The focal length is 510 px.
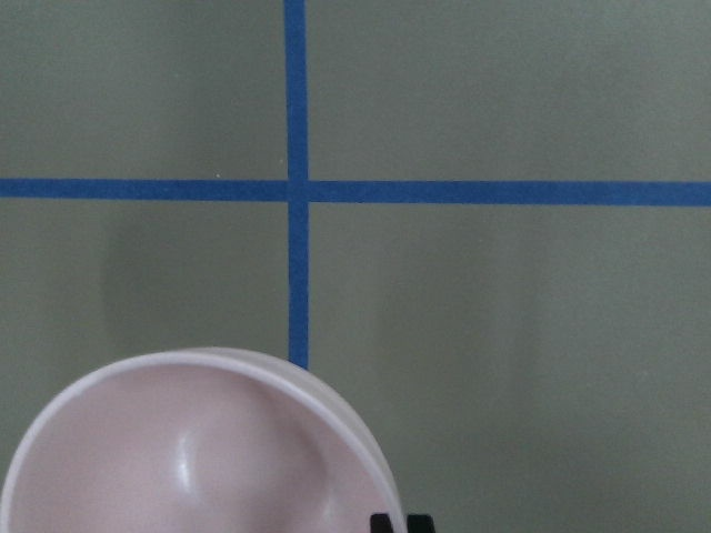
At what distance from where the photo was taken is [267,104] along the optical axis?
238mm

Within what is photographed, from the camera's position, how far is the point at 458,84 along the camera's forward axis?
0.728 ft

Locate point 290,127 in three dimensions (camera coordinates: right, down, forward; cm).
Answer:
(-3.0, -6.4, 23.7)

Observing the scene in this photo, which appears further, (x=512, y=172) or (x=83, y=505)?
(x=512, y=172)

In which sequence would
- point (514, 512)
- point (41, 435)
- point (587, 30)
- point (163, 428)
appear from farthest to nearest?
point (514, 512) > point (587, 30) > point (163, 428) > point (41, 435)

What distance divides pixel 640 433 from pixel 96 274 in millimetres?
268

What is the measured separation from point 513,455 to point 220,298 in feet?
0.51

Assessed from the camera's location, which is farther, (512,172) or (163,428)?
(512,172)

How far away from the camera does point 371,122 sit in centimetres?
23.0

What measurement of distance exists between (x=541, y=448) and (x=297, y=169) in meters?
0.17

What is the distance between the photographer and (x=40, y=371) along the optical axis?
0.897 feet

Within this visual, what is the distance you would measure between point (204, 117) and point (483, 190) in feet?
0.44

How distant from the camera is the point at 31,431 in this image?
0.16m

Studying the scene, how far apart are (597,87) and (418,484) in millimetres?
193

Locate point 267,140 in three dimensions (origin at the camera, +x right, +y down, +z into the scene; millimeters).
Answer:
(-41, -58, 240)

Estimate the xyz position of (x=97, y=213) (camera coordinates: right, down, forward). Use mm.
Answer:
(-131, -26, 259)

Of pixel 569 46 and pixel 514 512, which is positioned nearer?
pixel 569 46

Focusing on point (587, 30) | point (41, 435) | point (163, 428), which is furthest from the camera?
point (587, 30)

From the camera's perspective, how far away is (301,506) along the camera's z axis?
0.654ft

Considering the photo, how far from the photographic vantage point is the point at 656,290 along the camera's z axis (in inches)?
8.46

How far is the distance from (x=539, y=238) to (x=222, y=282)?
0.487 feet

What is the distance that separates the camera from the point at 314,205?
23.9cm

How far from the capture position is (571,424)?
0.742ft
